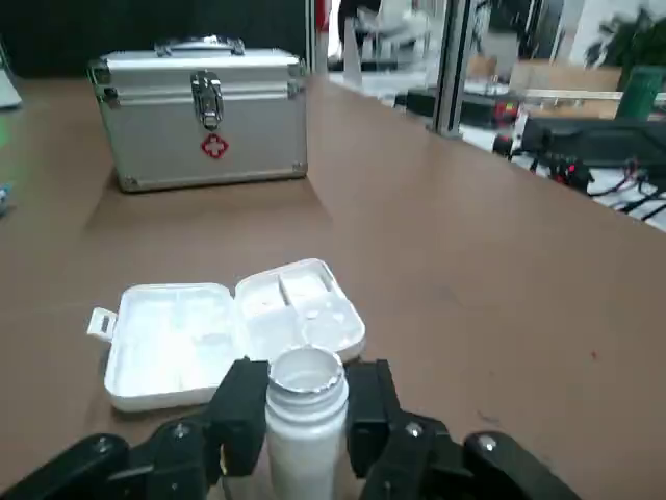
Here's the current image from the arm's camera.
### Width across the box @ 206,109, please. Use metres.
Maybe 0.243 m.

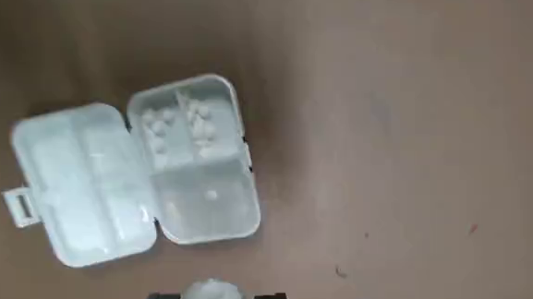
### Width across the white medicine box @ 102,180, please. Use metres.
Maybe 0.104 m.

